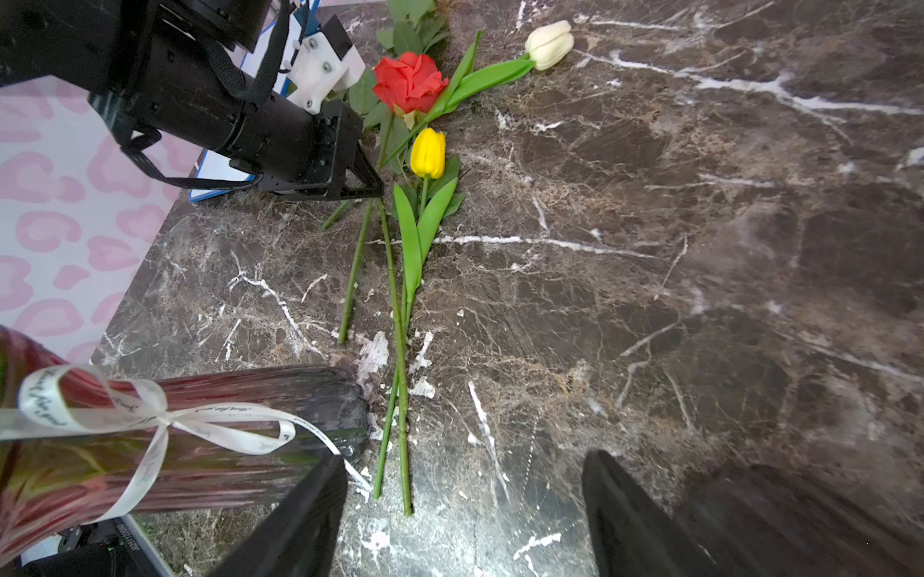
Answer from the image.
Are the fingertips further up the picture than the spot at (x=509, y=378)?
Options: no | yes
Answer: no
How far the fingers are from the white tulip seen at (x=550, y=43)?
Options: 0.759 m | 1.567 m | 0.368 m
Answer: 0.368 m
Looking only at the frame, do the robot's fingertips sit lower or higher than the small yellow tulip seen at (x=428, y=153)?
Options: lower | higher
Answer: lower
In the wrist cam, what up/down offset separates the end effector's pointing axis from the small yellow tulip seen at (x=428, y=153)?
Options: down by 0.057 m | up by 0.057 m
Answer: up by 0.057 m
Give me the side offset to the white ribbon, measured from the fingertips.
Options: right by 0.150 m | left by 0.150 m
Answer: left by 0.150 m
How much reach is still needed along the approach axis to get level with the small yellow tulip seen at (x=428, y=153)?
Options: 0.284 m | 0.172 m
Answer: 0.284 m
